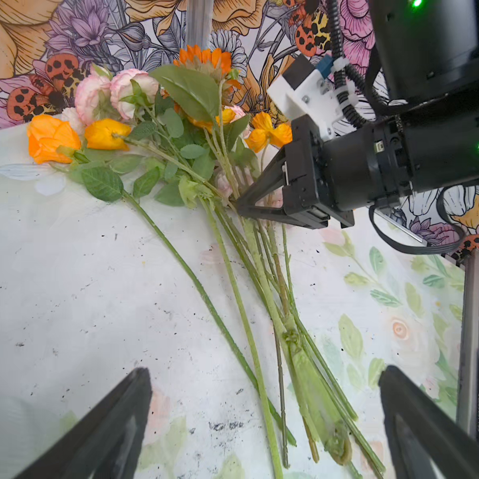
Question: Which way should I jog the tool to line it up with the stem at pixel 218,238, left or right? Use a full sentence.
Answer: In this image, the stem at pixel 218,238 sits on the gripper's left.

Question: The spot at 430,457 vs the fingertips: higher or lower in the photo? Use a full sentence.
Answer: The spot at 430,457 is lower in the photo.

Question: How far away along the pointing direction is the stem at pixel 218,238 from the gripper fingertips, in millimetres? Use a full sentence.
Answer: The approach depth from the fingertips to the stem at pixel 218,238 is about 264 mm.

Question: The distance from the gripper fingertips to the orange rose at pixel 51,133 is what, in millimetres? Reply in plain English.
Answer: Straight-line range from the fingertips to the orange rose at pixel 51,133: 426 mm.

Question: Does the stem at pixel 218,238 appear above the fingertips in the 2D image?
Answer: Yes.

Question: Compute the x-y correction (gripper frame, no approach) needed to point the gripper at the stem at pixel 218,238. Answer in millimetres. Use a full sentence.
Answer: To center the stem at pixel 218,238 on the tool axis, the gripper moves 67 mm to the left and 86 mm down.

